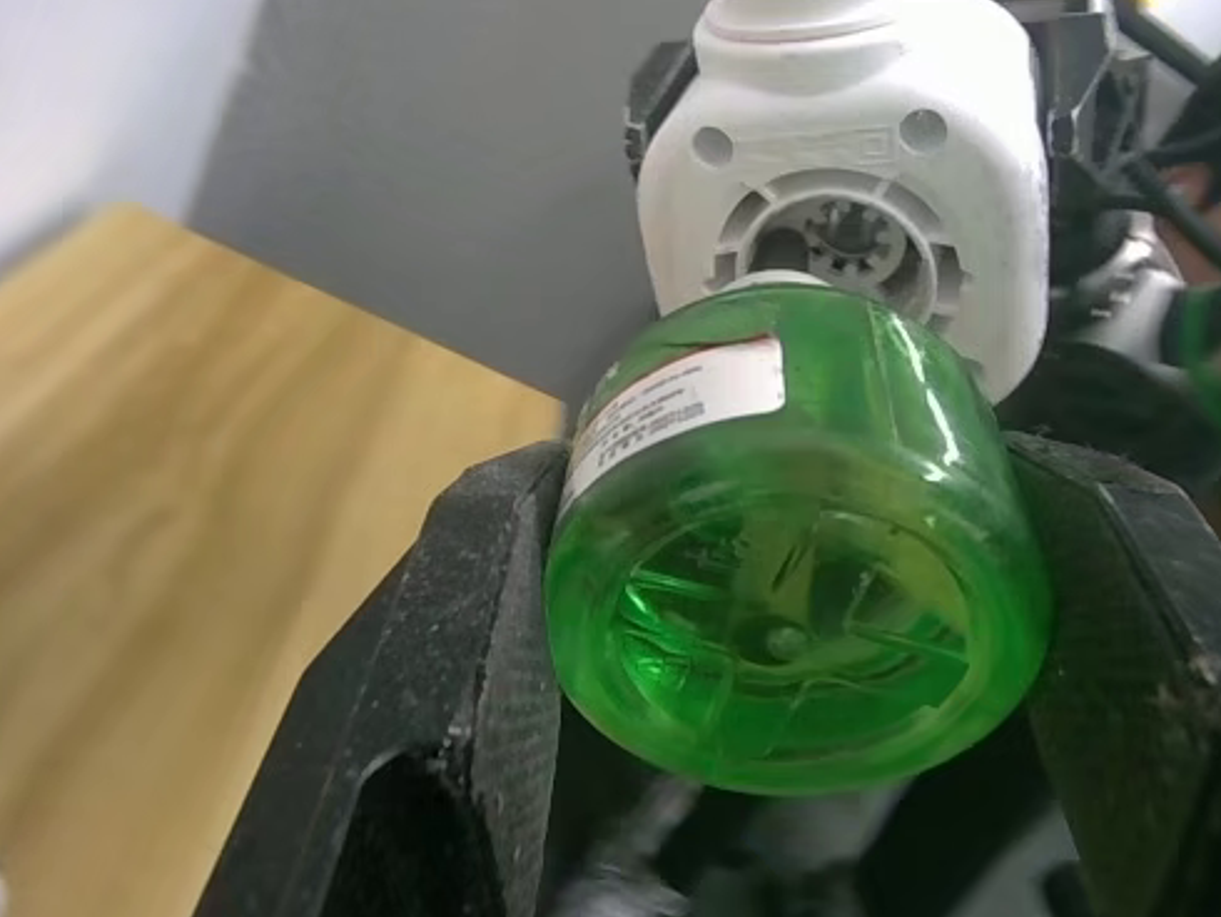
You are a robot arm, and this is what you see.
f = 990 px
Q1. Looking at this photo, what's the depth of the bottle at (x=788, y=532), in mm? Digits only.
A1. 79

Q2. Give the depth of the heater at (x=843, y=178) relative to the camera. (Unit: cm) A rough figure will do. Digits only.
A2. 12

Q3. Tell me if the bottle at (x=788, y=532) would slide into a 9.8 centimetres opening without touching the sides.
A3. yes

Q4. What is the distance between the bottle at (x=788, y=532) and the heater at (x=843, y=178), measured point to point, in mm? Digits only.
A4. 58

